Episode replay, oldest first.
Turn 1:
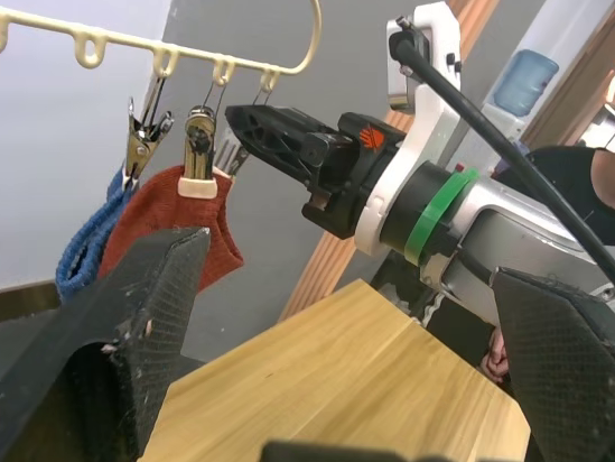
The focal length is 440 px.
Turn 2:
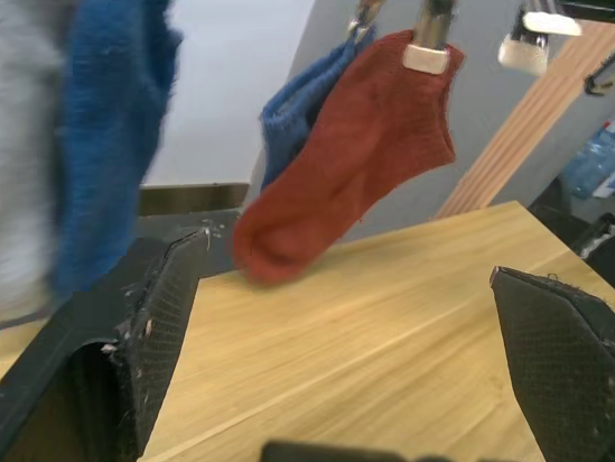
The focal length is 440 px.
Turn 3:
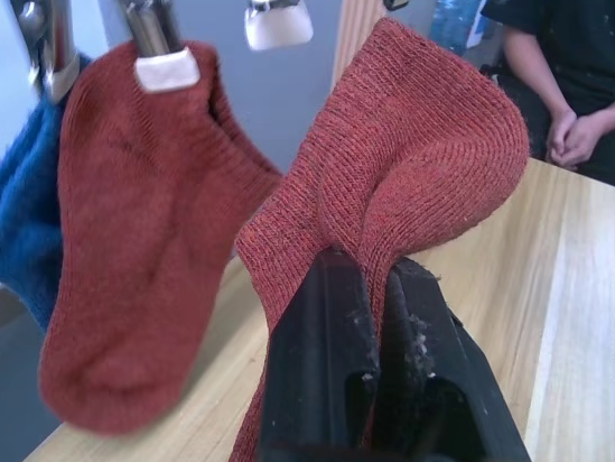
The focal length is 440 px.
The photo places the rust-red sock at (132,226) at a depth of 0.208 meters.
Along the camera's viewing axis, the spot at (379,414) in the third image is 0.068 meters out.
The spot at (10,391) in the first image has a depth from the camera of 0.057 meters.
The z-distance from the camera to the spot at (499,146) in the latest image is 0.092 meters.
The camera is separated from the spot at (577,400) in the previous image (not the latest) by 0.071 meters.
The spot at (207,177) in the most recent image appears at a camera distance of 0.216 meters.
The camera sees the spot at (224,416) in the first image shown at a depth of 0.372 meters.
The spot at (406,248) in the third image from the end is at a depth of 0.225 meters.
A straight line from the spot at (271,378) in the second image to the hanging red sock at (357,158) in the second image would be 0.149 meters long.
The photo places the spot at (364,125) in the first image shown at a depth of 0.238 meters.
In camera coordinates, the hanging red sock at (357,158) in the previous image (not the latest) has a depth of 0.284 meters.
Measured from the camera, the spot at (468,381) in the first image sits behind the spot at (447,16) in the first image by 0.383 meters.
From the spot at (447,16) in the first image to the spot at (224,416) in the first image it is 0.332 meters.
